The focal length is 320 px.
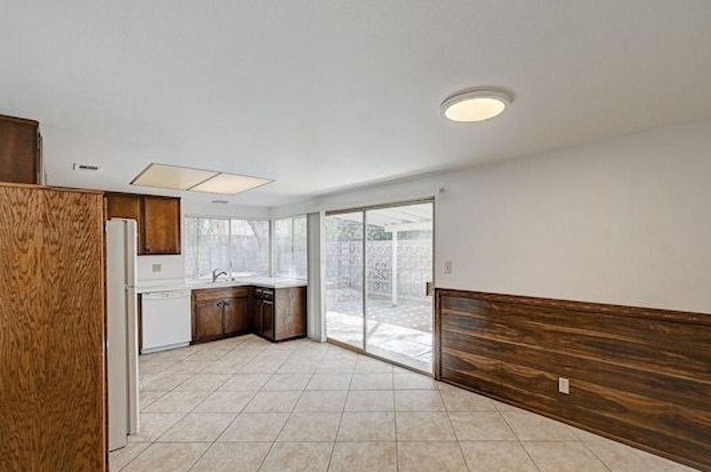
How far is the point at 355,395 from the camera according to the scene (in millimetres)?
3100

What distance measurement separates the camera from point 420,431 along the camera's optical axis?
7.98 feet

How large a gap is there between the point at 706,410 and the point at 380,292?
10.6 feet

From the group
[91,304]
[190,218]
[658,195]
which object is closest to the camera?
[91,304]

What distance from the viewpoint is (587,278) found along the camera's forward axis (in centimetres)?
240

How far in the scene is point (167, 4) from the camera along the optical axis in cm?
117

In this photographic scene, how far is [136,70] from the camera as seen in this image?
1.59 m

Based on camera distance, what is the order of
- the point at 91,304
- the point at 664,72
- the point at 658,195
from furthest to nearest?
the point at 658,195 > the point at 91,304 > the point at 664,72

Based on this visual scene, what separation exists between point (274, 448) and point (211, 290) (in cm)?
337

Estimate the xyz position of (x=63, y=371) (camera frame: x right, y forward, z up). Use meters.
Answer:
(-1.48, 1.69, -0.70)

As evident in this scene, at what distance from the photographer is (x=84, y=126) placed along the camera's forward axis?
90.6 inches

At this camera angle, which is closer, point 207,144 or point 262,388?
point 207,144

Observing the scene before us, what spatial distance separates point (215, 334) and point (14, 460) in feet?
11.9

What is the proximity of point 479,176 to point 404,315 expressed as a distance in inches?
93.6

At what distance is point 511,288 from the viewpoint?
2848 mm

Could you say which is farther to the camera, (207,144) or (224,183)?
(224,183)

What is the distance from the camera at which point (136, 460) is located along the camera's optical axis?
7.34 feet

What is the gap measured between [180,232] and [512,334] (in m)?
5.01

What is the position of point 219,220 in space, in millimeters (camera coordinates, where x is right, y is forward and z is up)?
(-2451, 6013, 256)

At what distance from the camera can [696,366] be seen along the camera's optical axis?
1894 millimetres

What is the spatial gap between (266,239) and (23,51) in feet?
16.7

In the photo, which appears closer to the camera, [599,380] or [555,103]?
[555,103]

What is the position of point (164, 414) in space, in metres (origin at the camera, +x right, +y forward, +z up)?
(-1.67, 2.86, -1.59)
